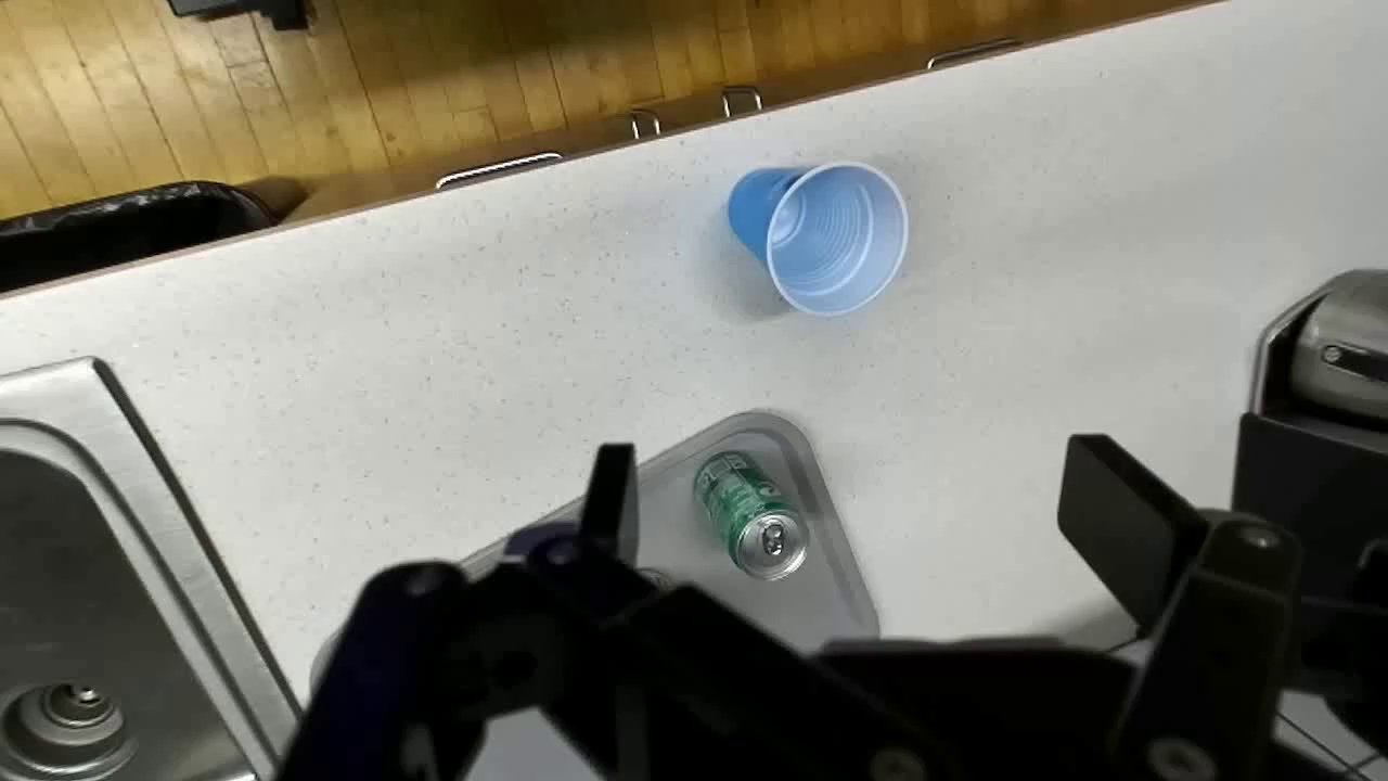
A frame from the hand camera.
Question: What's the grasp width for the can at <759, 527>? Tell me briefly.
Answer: Around 53 mm, I'd say.

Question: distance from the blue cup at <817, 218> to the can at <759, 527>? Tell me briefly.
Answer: Looks like 216 mm.

